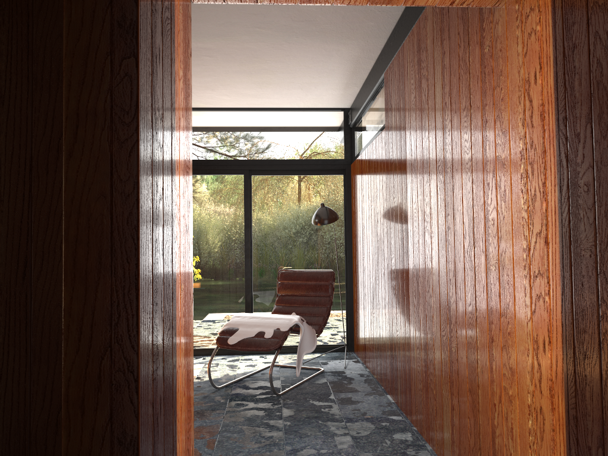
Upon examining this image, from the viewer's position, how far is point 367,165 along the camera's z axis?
4638 mm

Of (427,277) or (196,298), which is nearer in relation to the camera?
(427,277)

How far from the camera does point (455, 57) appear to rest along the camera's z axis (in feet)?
7.89

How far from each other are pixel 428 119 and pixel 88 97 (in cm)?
208

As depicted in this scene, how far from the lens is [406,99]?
327cm

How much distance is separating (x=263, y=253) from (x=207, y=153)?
1201mm

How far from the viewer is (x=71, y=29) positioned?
1082 mm

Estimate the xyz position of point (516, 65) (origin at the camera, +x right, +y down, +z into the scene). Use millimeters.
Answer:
(728, -559, 1807)

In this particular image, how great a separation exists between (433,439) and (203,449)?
1.24 m

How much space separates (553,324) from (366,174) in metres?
3.18

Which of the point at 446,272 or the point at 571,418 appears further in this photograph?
the point at 446,272

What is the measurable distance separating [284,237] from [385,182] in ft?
6.22

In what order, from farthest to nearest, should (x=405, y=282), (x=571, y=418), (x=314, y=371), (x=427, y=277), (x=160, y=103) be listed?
(x=314, y=371) → (x=405, y=282) → (x=427, y=277) → (x=571, y=418) → (x=160, y=103)

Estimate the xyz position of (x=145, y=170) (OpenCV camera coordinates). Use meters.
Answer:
(-0.34, -0.12, 1.13)

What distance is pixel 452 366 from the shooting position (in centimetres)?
249

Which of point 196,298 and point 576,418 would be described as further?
point 196,298

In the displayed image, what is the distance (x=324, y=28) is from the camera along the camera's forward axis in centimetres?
359

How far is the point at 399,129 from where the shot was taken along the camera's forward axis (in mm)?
3447

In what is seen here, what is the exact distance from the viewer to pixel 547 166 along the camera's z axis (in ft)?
5.28

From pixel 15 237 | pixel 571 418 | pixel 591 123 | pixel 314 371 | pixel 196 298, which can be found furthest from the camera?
pixel 196 298

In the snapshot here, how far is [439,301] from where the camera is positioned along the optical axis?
2.68m

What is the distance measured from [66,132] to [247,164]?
4.47m

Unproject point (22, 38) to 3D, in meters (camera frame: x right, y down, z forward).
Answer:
(-0.89, -0.60, 1.66)
